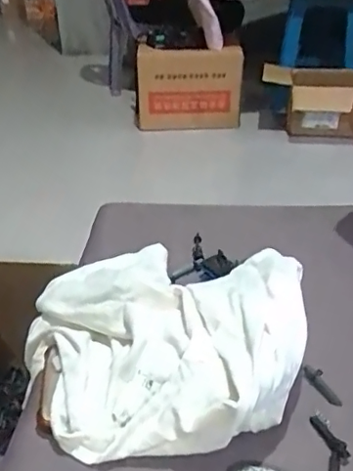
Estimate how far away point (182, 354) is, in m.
0.383
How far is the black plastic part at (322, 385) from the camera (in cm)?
38.5
